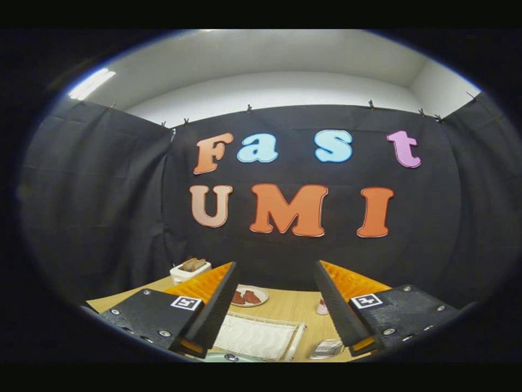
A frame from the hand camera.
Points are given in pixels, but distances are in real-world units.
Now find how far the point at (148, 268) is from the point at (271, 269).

about 78.6 cm

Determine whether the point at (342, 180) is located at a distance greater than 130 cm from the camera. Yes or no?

no

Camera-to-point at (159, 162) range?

about 101.5 cm

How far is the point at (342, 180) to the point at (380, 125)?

about 39.0 cm

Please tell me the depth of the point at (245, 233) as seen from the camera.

about 80.5 cm

